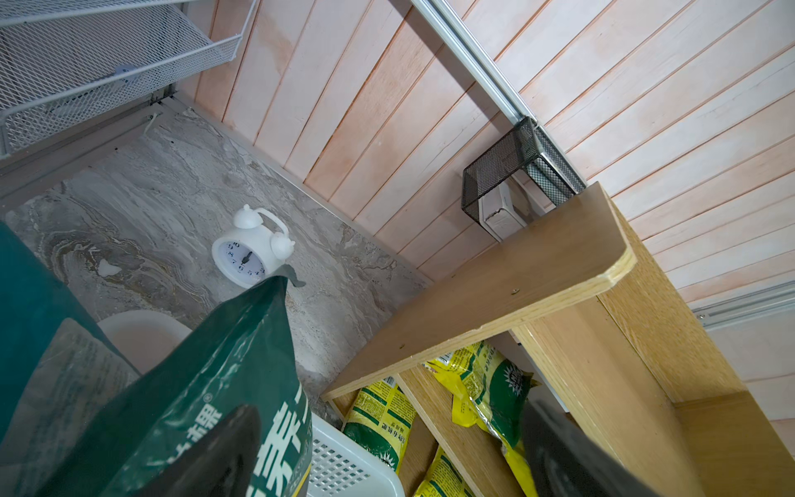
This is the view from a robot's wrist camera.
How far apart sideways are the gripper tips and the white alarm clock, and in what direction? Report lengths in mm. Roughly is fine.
Left: 187 millimetres
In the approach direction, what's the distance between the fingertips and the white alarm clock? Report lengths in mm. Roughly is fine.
272 millimetres
